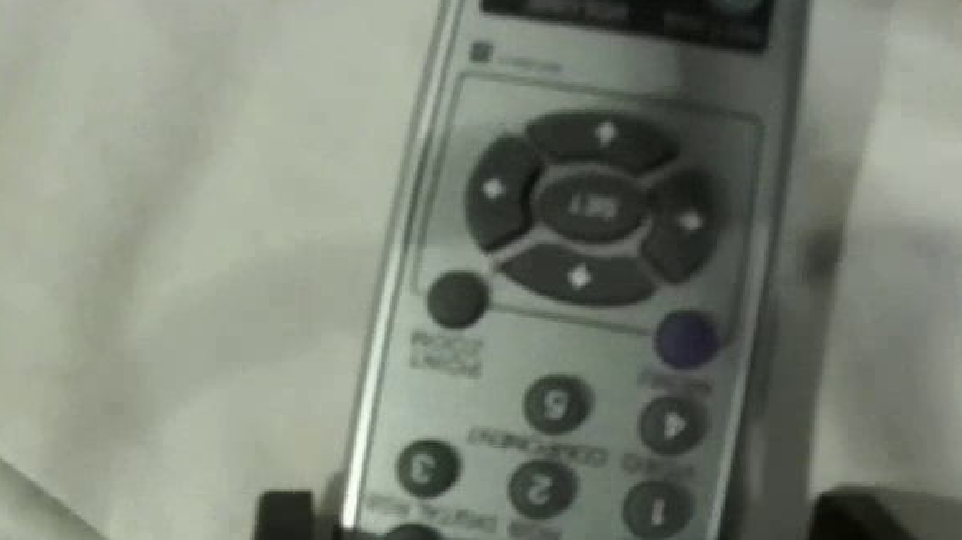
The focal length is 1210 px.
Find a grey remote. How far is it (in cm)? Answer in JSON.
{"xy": [585, 246], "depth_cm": 14.6}
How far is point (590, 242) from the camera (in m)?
0.146
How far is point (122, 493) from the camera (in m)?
0.178
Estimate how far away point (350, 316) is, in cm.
17.1
